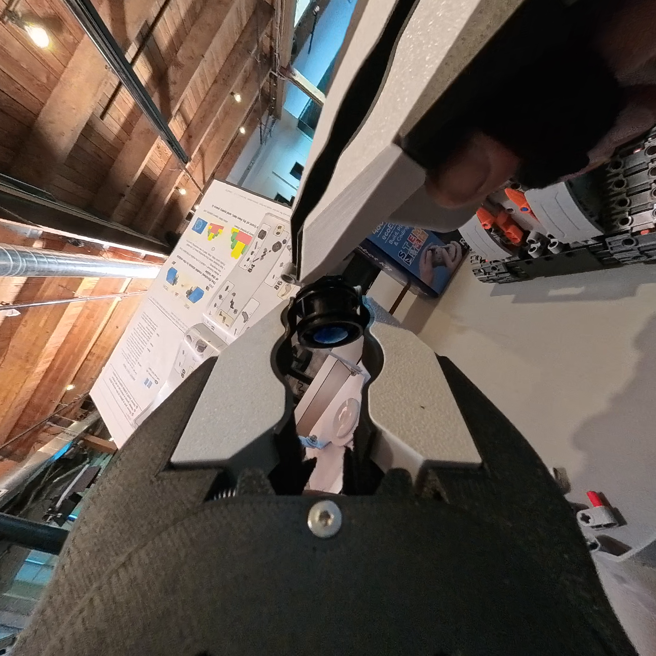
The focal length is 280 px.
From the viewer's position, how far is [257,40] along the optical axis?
475.3 cm

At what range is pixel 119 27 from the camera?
8.416 ft

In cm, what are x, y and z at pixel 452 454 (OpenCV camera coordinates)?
(2.9, 2.9, 6.3)

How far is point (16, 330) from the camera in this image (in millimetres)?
3699

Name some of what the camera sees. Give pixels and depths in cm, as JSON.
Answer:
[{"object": "tracked model", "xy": [568, 230], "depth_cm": 19.2}]

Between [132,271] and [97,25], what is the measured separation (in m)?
2.674

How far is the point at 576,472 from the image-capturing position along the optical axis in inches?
6.68

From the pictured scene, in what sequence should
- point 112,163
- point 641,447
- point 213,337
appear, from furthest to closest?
point 112,163 → point 213,337 → point 641,447

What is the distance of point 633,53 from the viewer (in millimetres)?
61

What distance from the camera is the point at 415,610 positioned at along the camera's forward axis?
39 mm

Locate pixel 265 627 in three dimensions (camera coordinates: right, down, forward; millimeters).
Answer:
(-9, 41, 38)

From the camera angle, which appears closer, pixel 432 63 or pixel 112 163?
pixel 432 63

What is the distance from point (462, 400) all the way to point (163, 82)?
17.539ft

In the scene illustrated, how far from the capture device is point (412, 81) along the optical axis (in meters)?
0.067

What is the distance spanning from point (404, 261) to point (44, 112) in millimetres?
3936

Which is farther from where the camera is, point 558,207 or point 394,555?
point 558,207

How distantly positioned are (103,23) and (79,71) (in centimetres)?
66.9

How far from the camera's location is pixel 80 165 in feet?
10.641
